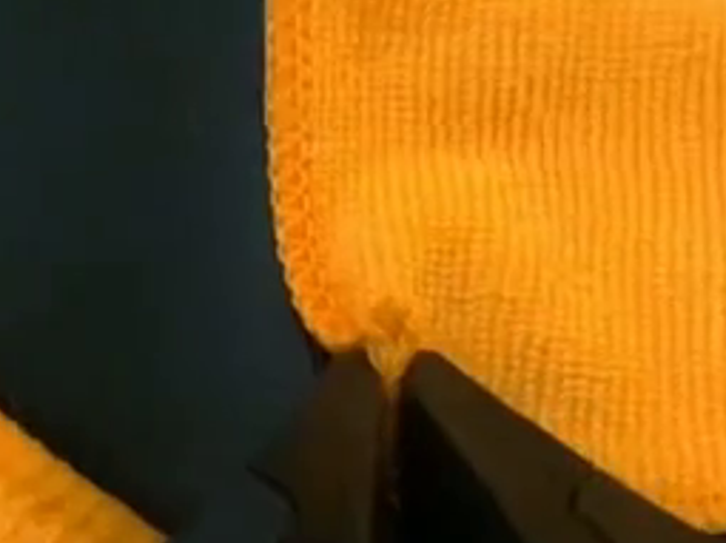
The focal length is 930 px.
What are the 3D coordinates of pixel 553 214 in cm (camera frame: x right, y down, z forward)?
(2.4, -0.7, 11.8)

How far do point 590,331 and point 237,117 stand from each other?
2.14 inches

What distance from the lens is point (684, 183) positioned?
4.71 inches

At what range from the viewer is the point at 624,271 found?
0.116 m

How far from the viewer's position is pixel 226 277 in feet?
0.388

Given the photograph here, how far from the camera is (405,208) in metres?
0.117

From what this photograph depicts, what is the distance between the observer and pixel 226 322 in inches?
4.57

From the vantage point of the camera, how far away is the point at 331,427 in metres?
0.084

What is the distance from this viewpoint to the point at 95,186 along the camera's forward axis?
0.123 metres

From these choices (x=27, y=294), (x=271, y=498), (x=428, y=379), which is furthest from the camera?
(x=27, y=294)

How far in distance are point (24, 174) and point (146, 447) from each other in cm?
4.2

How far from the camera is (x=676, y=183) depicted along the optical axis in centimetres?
12.0

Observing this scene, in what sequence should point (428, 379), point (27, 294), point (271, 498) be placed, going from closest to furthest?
1. point (271, 498)
2. point (428, 379)
3. point (27, 294)

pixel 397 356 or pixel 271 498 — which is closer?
pixel 271 498

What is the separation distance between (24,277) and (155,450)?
0.029 meters

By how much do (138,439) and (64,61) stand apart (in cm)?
5.7

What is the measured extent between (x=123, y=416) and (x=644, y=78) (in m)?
0.079

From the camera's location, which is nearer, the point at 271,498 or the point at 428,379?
the point at 271,498

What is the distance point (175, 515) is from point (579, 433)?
0.048 m

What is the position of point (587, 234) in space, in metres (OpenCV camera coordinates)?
(0.028, -0.005, 0.118)

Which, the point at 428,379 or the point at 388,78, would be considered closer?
the point at 428,379

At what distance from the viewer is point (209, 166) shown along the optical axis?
0.406ft

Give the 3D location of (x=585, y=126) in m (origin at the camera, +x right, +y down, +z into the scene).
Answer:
(0.029, -0.019, 0.122)
